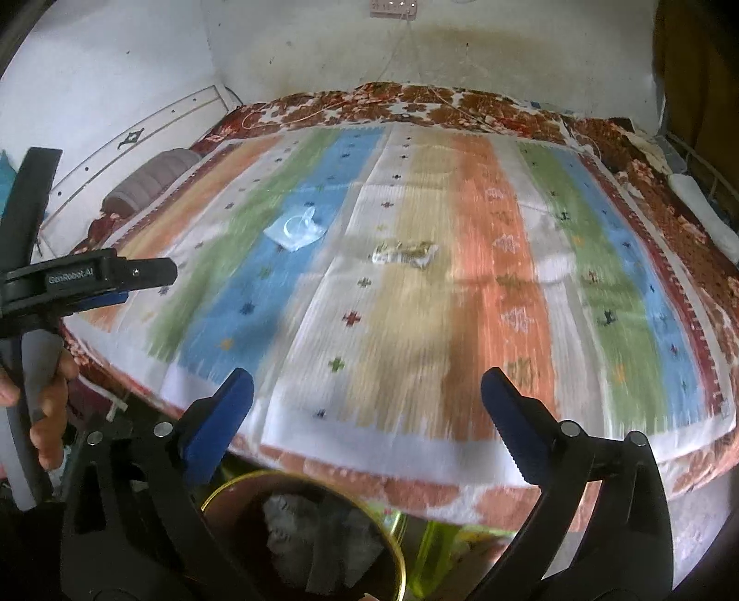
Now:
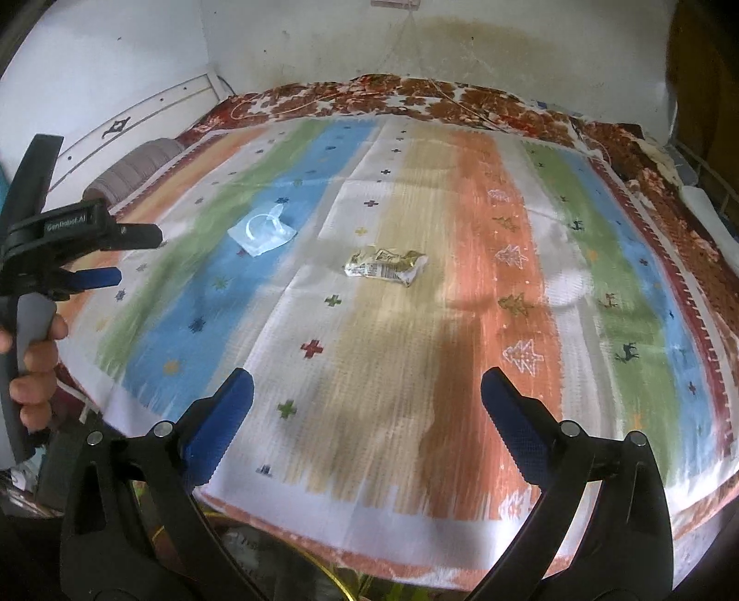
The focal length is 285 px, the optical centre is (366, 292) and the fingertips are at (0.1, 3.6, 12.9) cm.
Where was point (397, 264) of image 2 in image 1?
[414, 252]
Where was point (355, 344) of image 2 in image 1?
[386, 313]
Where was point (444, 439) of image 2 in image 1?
[459, 379]
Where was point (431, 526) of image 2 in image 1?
[456, 447]
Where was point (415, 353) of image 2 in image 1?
[432, 317]
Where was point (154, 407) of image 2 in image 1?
[214, 378]
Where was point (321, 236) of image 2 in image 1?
[348, 232]
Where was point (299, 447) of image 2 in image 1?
[348, 392]
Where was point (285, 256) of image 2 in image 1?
[318, 250]
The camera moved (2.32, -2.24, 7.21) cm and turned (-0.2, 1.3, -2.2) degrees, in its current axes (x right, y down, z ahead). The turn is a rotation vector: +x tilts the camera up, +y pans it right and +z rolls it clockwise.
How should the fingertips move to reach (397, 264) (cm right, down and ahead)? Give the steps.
Same point in image 1: (414, 252)
Lens distortion: small
With the camera's turn undone = (414, 252) rotated by (0.2, -1.3, 2.2) degrees = (409, 253)
Disparity in x = 409 - 397 = 12 px
Pixels from centre = 409 - 366 = 43 px
Depth = (focal length × move right - pixels from centre × move ahead) / disparity = (285 × 2.32 - 43 × 7.21) / 12 = (661.2 - 310.03) / 12 = 351.17 / 12 = 29.3 cm
Right of the camera = (x - centre x) × depth / focal length = (397 - 366) × 29.3 / 285 = 3.2 cm
Down from the camera = (y - centre y) × depth / focal length = (264 - 292) × 29.3 / 285 = -2.9 cm
From the fingertips = (right, down, depth) - fingertips = (3.2, -2.9, 29.3) - (0.1, 3.6, 12.9) = (3.1, -6.5, 16.4) cm
Between the fingers? no
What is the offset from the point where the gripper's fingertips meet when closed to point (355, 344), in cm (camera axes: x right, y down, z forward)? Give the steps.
Same point in image 1: (386, 313)
Lens distortion: small
With the camera's turn undone = (386, 313) rotated by (0.2, -1.3, 2.2) degrees = (379, 313)
Disparity in y = 313 - 344 = -31 px
Pixels from centre = 313 - 292 = 21 px
Depth = (focal length × move down - pixels from centre × move ahead) / disparity = (285 × (-2.24) - 21 × 7.21) / (-31) = (-638.4 - 151.41) / (-31) = -789.81 / (-31) = 25.5 cm
Right of the camera = (x - centre x) × depth / focal length = (355 - 366) × 25.5 / 285 = -1.0 cm
Down from the camera = (y - centre y) × depth / focal length = (344 - 292) × 25.5 / 285 = 4.7 cm
From the fingertips = (right, down, depth) - fingertips = (-1.0, 4.7, 25.5) - (0.1, 3.6, 12.9) = (-1.1, 1.1, 12.6) cm
Between the fingers? no
